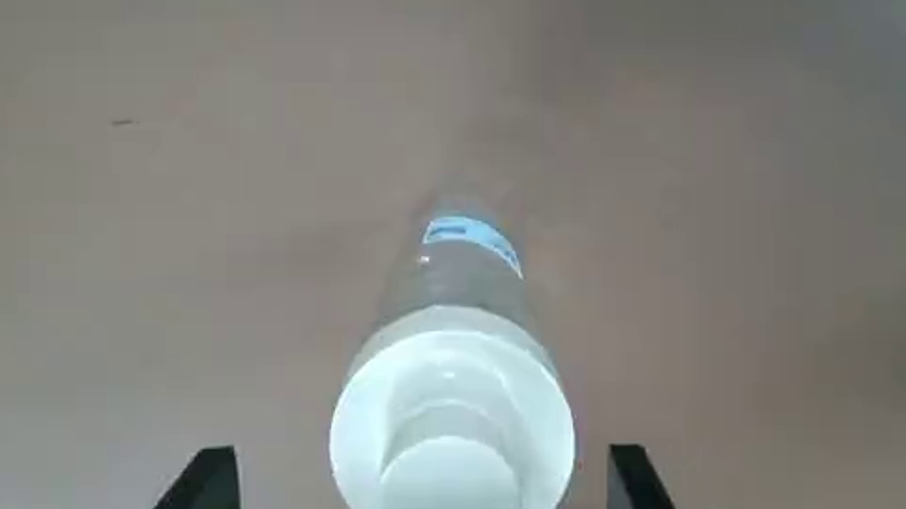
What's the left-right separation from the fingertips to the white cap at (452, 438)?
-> right by 0.005 metres
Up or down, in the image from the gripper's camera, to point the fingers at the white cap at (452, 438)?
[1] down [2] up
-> [2] up
